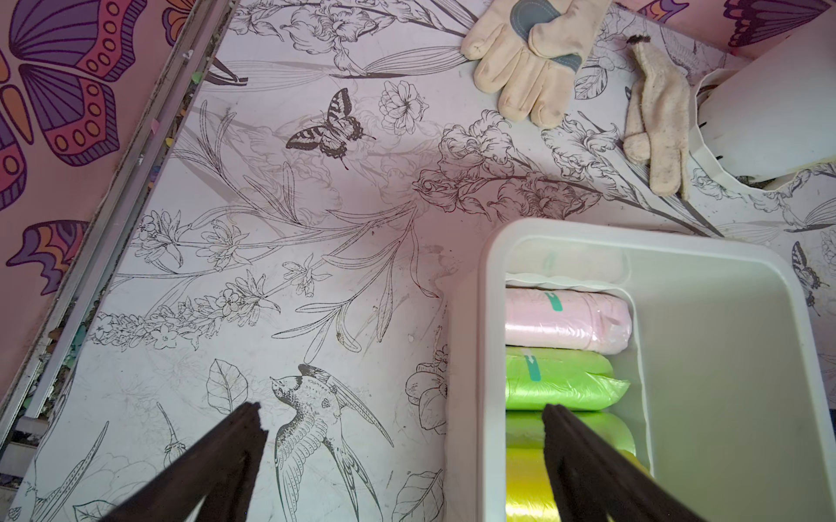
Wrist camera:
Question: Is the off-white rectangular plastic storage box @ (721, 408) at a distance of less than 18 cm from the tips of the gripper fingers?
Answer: No

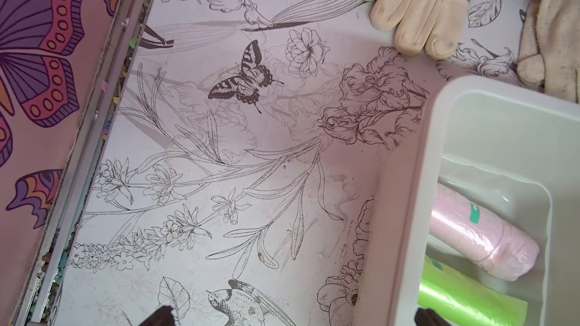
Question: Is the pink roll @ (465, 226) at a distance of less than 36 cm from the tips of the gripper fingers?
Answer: Yes

